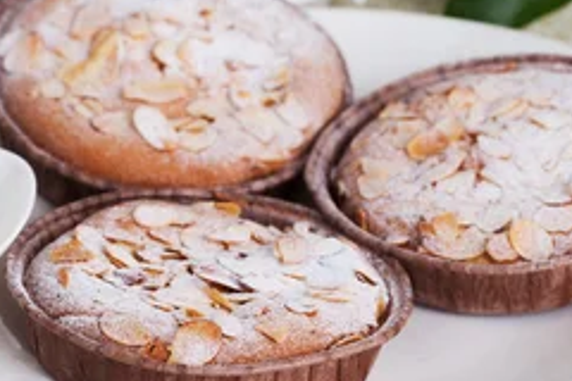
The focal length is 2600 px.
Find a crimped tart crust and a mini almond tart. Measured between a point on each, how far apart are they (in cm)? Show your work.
Crimped tart crust: at (160, 75), depth: about 74.2 cm
Mini almond tart: at (199, 372), depth: about 64.5 cm
Difference in the image plane: about 8.2 cm
Depth difference = 74.2 - 64.5 = 9.7 cm
Distance = sqrt(difference in the image plane^2 + depth difference^2) = sqrt(8.2^2 + 9.7^2) = 12.7 cm
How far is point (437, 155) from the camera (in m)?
0.72
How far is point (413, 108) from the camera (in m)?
0.74
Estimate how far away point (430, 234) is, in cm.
69.9
